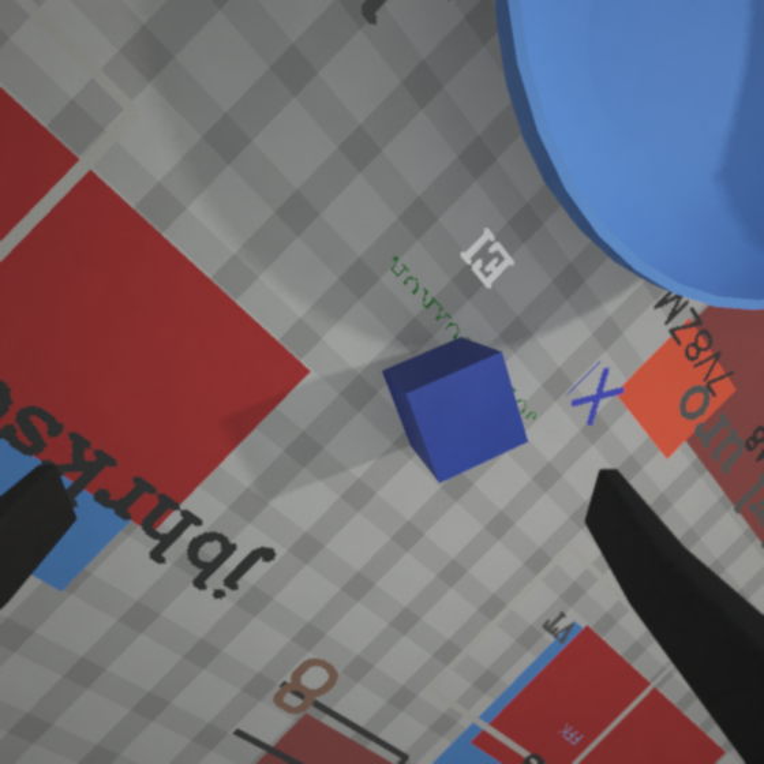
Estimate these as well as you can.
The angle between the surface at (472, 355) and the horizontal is 90°.
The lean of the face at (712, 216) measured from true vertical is 56°.
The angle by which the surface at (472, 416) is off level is 0°.
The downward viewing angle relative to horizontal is 71°.
